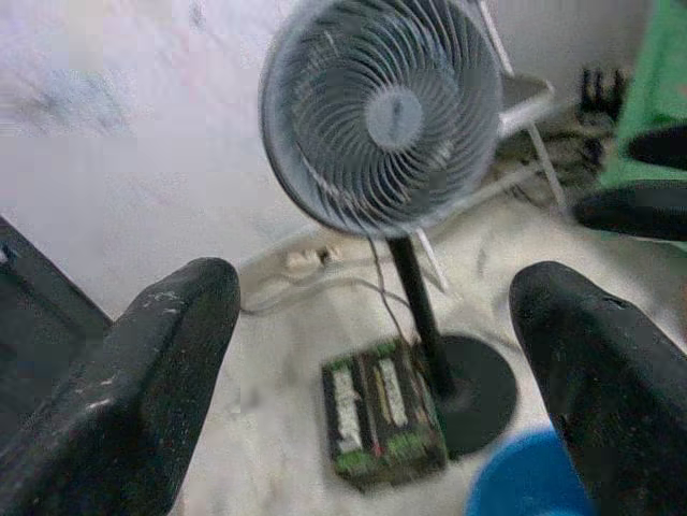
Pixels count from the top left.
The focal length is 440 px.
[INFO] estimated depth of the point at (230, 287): 4 inches
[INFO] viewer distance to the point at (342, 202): 19 inches
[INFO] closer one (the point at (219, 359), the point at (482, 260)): The point at (219, 359)
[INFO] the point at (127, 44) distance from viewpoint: 38 inches
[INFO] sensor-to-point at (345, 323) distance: 45 inches
